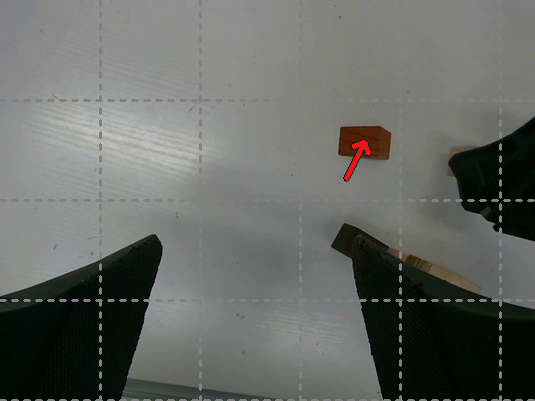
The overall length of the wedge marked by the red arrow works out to 5 cm.
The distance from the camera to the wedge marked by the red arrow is 33 cm.
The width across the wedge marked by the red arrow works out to 3 cm.
